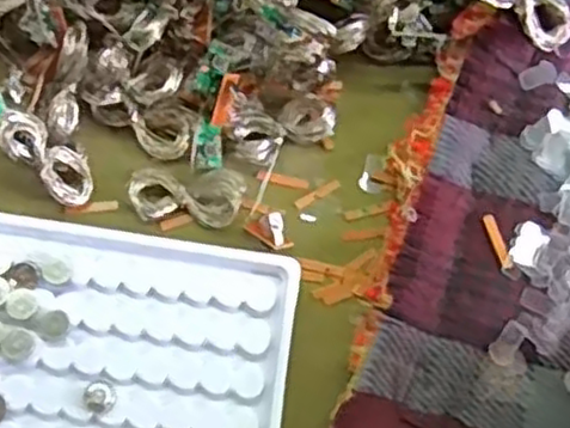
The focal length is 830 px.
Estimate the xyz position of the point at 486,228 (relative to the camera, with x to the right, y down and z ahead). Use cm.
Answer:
(7.9, 0.5, 33.0)

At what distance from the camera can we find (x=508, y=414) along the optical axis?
0.313m

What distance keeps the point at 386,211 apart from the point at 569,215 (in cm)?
7.1

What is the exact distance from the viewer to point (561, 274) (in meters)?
0.327

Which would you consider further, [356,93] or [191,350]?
[356,93]

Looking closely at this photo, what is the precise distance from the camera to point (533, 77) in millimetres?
342

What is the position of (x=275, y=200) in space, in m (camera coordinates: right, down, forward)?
(-0.004, -0.006, 0.345)

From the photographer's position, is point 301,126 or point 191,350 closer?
point 191,350

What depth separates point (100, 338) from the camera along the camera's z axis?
306mm

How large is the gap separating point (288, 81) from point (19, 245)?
12.9cm

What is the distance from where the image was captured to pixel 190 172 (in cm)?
34.3

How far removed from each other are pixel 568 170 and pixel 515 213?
2.9 centimetres

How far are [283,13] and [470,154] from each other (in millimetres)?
95

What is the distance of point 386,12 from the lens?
0.344 metres

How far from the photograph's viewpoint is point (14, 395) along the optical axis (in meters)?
0.295

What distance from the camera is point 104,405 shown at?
0.973ft

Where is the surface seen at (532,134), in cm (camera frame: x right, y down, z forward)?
(10.1, -3.3, 34.4)

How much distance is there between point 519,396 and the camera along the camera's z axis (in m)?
0.317

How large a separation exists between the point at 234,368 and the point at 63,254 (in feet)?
0.256

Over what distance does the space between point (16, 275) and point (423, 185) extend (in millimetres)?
161
